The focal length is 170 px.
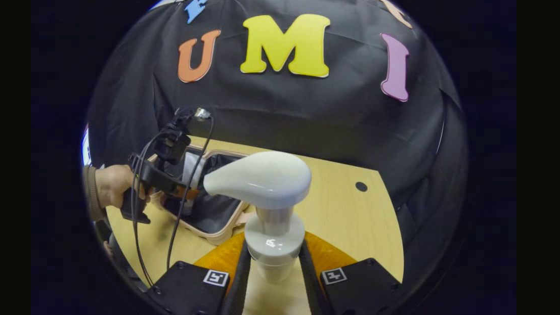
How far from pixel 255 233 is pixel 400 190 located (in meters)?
0.99

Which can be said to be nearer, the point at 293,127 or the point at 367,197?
the point at 367,197

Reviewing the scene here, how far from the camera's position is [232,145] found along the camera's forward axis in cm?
76.8

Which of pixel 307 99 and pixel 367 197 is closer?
pixel 367 197

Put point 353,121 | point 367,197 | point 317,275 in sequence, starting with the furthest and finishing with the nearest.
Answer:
point 353,121 > point 367,197 > point 317,275

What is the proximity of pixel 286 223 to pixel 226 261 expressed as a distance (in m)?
0.05

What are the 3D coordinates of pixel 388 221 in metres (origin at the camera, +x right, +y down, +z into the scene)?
(0.353, 0.220, 0.412)

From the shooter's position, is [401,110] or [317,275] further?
[401,110]

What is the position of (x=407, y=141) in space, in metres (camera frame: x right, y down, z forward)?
(0.601, -0.101, 0.609)

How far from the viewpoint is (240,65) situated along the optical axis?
62.2cm

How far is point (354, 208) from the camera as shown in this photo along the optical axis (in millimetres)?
469

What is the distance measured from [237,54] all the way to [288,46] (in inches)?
8.99

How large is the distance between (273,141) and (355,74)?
0.51 meters

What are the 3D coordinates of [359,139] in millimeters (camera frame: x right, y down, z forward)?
(354, -98, 677)

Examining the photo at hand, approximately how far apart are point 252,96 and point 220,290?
749 millimetres

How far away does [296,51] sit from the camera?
542 millimetres

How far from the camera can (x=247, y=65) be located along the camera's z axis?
0.62m

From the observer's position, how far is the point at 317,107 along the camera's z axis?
2.134ft

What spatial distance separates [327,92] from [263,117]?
0.31 m

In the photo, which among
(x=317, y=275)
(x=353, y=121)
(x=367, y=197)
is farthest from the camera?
(x=353, y=121)

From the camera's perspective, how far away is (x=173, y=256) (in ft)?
0.86

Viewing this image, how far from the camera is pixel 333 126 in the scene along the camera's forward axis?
2.225 feet

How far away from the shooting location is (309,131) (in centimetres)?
71.7
